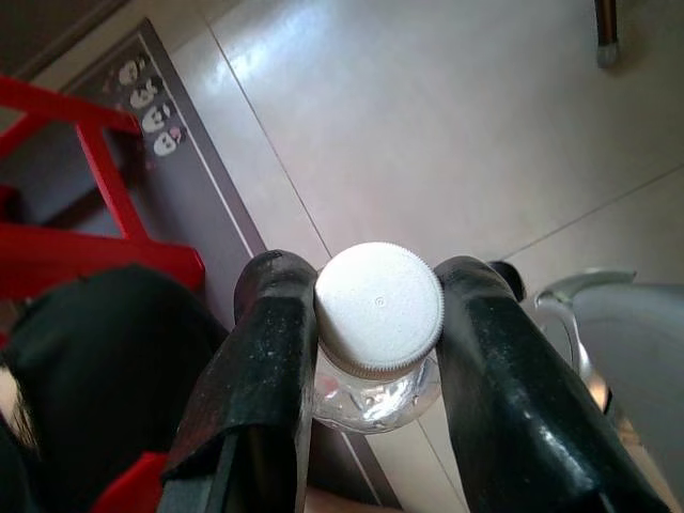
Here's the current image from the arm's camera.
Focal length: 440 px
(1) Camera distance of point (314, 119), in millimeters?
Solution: I'd say 713 millimeters.
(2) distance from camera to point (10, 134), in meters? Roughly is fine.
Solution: Estimated at 0.70 meters.
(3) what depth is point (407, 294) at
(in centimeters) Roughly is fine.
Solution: Somewhere near 9 centimeters.
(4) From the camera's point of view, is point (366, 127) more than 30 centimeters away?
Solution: Yes
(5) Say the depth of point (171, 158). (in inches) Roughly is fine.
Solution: Roughly 31 inches from the viewpoint.
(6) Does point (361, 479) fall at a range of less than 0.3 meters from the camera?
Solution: No
